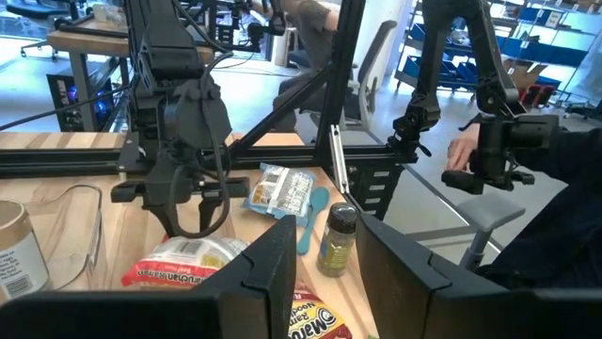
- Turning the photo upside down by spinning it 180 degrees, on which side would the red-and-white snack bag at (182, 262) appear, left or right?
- right
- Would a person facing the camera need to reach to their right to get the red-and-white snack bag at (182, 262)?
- yes
